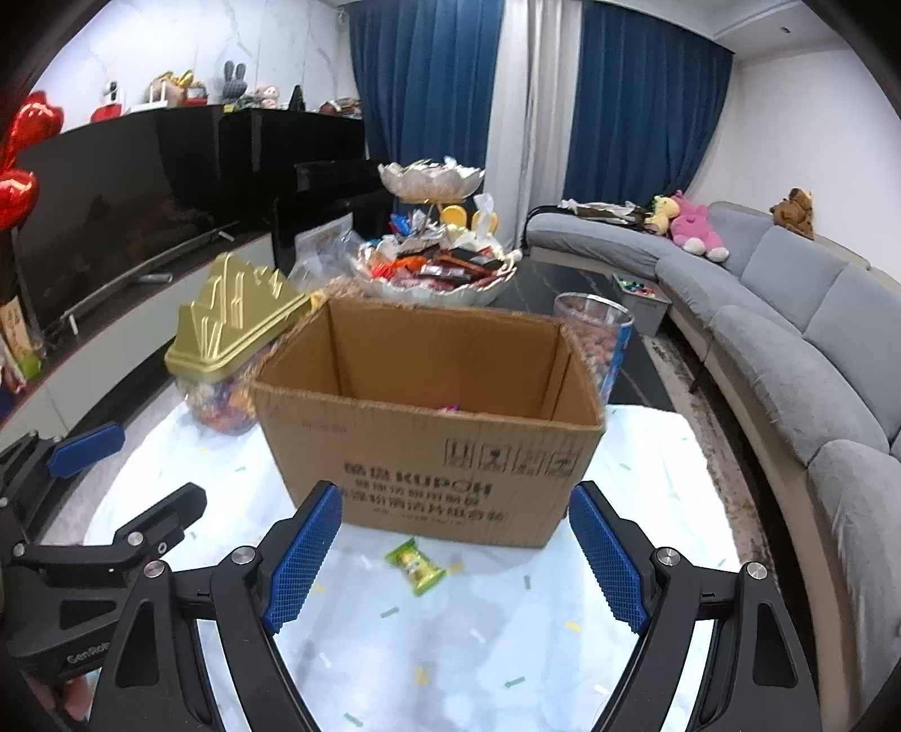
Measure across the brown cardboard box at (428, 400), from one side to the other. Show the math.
True span ≈ 20.0 cm
Edge pixels: (417, 533), (436, 308)
Apparent span = √((436 − 417)² + (533 − 308)²) = 226 px
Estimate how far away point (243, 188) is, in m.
1.357
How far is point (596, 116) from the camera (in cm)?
175.5
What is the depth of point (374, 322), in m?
0.322
